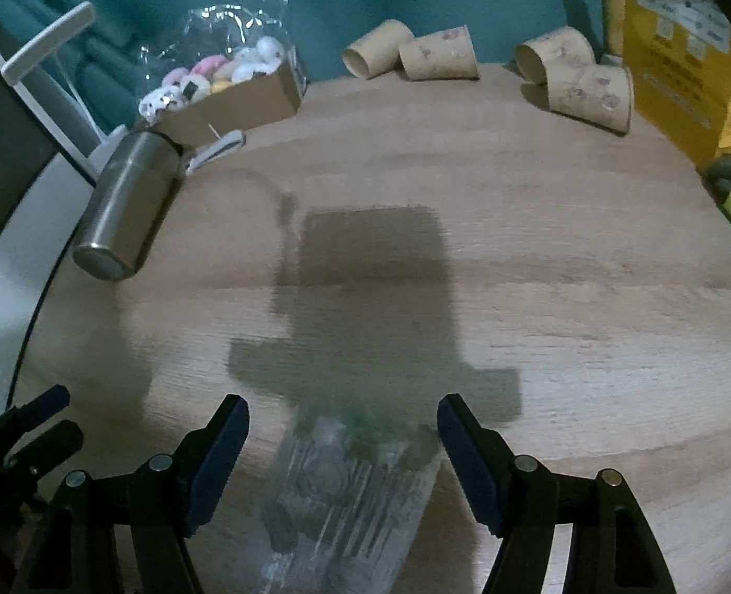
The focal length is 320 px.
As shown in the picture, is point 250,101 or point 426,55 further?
point 250,101

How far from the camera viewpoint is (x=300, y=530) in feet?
0.420

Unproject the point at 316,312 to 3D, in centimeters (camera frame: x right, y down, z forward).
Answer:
(-2.9, 0.9, 19.0)

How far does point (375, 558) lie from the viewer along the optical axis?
11.5 cm

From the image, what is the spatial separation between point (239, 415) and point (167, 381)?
133 millimetres

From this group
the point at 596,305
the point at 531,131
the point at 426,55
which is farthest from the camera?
the point at 426,55

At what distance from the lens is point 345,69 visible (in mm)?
373

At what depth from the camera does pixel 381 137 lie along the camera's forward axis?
269 mm

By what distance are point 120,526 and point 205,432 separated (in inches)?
7.29

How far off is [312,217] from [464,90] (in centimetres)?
23.4

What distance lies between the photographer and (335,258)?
0.684 feet

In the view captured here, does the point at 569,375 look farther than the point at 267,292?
No

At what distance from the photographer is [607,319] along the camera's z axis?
5.69 inches

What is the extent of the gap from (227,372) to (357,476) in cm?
10.2

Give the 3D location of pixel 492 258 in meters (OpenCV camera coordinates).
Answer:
(0.076, -0.024, 0.182)

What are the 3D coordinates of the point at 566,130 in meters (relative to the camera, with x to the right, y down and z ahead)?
(0.188, -0.155, 0.226)

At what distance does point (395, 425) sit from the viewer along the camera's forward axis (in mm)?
148

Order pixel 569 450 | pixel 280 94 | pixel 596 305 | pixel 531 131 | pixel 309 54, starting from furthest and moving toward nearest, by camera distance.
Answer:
pixel 309 54, pixel 280 94, pixel 531 131, pixel 596 305, pixel 569 450

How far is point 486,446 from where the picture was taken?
78mm

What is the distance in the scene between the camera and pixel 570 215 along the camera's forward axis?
18.3 centimetres

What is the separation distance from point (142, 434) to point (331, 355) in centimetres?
15.1

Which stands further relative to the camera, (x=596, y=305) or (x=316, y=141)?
(x=316, y=141)

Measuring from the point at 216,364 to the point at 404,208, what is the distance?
0.164 m
